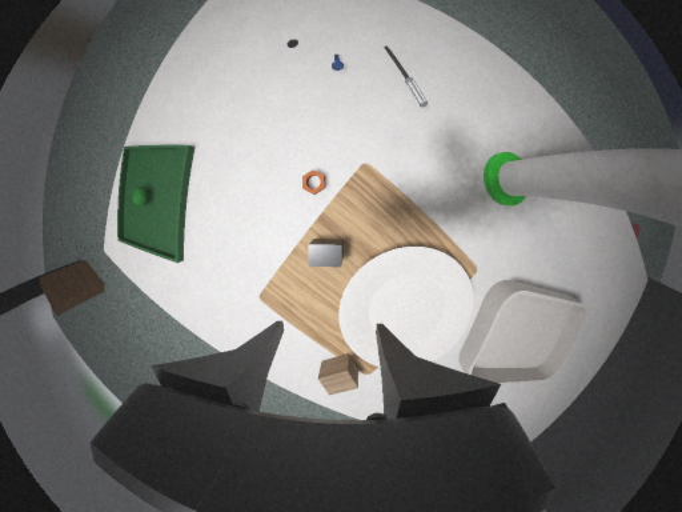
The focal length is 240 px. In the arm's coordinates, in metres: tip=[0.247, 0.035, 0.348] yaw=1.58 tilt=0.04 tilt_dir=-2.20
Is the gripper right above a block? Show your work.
Block: pixel (325, 252)
Where the gripper would land: (348, 238)
Error right in the image ≈ -0.030 m
Error up in the image ≈ -0.013 m
Image right, in the arm's axes = (cos(yaw), sin(yaw)) = (cos(1.58), sin(1.58)) = (-0.009, 1.000)
Image up, in the arm's axes = (-sin(yaw), cos(yaw)) = (-1.000, -0.009)
Move = error right * image right + error up * image up = -0.030 * (-0.009, 1.000) + (-0.013) * (-1.000, -0.009) = (0.013, -0.030) m
Goal = tip + move = (0.247, 0.035) + (0.013, -0.030) = (0.260, 0.005) m
Distance to move = sqrt(0.013^2 + (-0.030)^2) = 0.033 m
Lined up (within 0.02 m)? 0.033 >= 0.02, so no
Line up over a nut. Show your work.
Nut: pixel (307, 182)
Where the gripper would land: (348, 238)
Error right in the image ≈ -0.062 m
Error up in the image ≈ 0.087 m
Image right, in the arm's axes = (cos(yaw), sin(yaw)) = (cos(1.58), sin(1.58)) = (-0.009, 1.000)
Image up, in the arm's axes = (-sin(yaw), cos(yaw)) = (-1.000, -0.009)
Move = error right * image right + error up * image up = -0.062 * (-0.009, 1.000) + 0.087 * (-1.000, -0.009) = (-0.086, -0.063) m
Goal = tip + move = (0.247, 0.035) + (-0.086, -0.063) = (0.161, -0.028) m
Distance to move = sqrt((-0.086)^2 + (-0.063)^2) = 0.107 m
Lined up before the move (within 0.02 m)? 0.107 >= 0.02, so no
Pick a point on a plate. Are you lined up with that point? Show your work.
Plate: pixel (408, 303)
Where the gripper would land: (348, 238)
Error right in the image ≈ 0.100 m
Error up in the image ≈ -0.106 m
Image right, in the arm's axes = (cos(yaw), sin(yaw)) = (cos(1.58), sin(1.58)) = (-0.009, 1.000)
Image up, in the arm's axes = (-sin(yaw), cos(yaw)) = (-1.000, -0.009)
Move = error right * image right + error up * image up = 0.100 * (-0.009, 1.000) + (-0.106) * (-1.000, -0.009) = (0.105, 0.101) m
Goal = tip + move = (0.247, 0.035) + (0.105, 0.101) = (0.352, 0.136) m
Distance to move = sqrt(0.105^2 + 0.101^2) = 0.146 m
Lined up (within 0.02 m)? 0.146 >= 0.02, so no
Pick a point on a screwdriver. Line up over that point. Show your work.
Screwdriver: pixel (409, 82)
Where the gripper would land: (348, 238)
Error right in the image ≈ 0.093 m
Error up in the image ≈ 0.250 m
Image right, in the arm's axes = (cos(yaw), sin(yaw)) = (cos(1.58), sin(1.58)) = (-0.009, 1.000)
Image up, in the arm's axes = (-sin(yaw), cos(yaw)) = (-1.000, -0.009)
Move = error right * image right + error up * image up = 0.093 * (-0.009, 1.000) + 0.250 * (-1.000, -0.009) = (-0.251, 0.091) m
Goal = tip + move = (0.247, 0.035) + (-0.251, 0.091) = (-0.004, 0.126) m
Distance to move = sqrt((-0.251)^2 + 0.091^2) = 0.267 m
Lined up before the move (within 0.02 m)? 0.267 >= 0.02, so no
